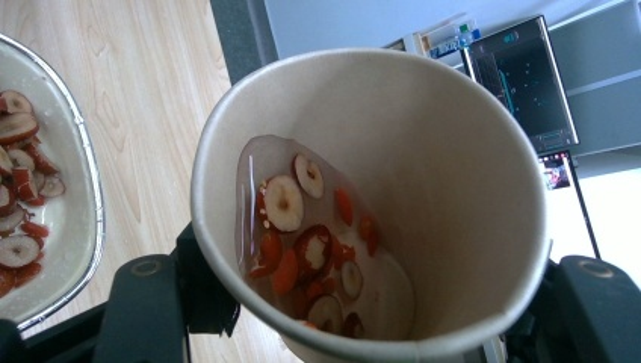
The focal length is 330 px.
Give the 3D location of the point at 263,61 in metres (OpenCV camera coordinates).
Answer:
(-0.283, -0.606, 1.657)

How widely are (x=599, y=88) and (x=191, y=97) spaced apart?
1.970 m

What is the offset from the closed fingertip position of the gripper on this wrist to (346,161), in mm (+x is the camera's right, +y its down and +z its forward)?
(2, -15, 21)

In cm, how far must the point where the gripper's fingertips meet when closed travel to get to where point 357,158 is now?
2.6

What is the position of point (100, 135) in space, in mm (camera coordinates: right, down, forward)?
(-208, -43, 310)

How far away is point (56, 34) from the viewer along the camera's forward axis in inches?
11.74

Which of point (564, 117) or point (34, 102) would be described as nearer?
point (34, 102)

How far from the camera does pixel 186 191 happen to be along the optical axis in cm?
37.9

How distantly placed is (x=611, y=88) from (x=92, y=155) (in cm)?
212.4

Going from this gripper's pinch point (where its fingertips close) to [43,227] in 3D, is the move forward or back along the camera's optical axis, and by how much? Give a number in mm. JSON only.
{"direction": "forward", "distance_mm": 60}

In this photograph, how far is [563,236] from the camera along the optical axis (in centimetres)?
153.6

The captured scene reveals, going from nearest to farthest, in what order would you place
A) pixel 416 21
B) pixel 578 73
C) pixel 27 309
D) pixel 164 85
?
pixel 27 309 → pixel 164 85 → pixel 416 21 → pixel 578 73

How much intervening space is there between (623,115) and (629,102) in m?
0.065

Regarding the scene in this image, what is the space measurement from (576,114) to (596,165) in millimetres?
275

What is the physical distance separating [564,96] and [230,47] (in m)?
1.521

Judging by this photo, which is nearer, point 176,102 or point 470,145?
point 470,145

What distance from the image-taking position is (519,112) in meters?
1.568

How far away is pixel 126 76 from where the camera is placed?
13.64 inches

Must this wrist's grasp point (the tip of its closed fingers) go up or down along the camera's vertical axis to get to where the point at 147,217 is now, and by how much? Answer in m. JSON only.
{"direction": "down", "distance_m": 0.030}

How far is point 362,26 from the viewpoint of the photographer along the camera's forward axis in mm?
1416

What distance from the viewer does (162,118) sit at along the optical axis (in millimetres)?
373

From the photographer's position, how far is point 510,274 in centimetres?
7.0

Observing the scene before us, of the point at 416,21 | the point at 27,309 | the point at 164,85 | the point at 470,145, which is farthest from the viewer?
the point at 416,21

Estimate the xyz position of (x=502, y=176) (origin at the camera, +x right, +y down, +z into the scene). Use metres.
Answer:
(0.046, -0.001, 0.083)

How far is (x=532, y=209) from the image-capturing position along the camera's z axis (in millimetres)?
72

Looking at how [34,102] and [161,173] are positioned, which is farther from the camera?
[161,173]

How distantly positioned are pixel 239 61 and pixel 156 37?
1.177 meters
